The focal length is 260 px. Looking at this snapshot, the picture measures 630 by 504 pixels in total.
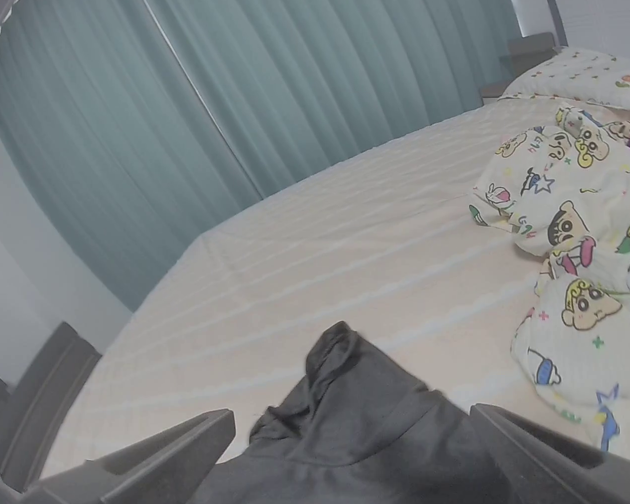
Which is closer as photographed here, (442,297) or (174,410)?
(442,297)

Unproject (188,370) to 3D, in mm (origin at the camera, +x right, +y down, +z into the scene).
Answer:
(-207, 182, 367)

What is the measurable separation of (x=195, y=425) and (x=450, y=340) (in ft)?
0.68

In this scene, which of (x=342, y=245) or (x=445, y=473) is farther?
(x=342, y=245)

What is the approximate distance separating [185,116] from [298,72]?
0.64m

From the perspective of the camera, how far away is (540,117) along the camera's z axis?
0.52 m

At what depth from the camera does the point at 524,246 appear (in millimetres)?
206

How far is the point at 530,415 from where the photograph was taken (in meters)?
0.12

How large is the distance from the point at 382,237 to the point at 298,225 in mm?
288

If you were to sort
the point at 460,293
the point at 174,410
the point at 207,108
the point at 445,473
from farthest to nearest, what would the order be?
the point at 207,108
the point at 174,410
the point at 460,293
the point at 445,473

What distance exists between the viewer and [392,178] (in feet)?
1.98

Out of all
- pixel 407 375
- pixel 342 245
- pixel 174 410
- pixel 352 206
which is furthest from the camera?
pixel 352 206

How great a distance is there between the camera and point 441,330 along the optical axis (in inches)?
8.39

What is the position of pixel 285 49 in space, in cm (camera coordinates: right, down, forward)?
(-16.6, -98.8, 110.0)

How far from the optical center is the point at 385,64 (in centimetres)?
110.8

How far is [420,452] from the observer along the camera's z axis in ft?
0.42

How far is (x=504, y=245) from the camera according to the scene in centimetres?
25.2

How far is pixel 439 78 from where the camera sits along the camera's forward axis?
110.9 cm

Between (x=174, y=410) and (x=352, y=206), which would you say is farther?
(x=352, y=206)

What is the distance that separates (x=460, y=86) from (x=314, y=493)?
1.65m

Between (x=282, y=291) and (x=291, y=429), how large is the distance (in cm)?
24.4

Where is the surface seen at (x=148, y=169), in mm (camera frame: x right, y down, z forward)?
(-1016, -516, 1426)

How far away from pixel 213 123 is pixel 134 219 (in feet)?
2.88
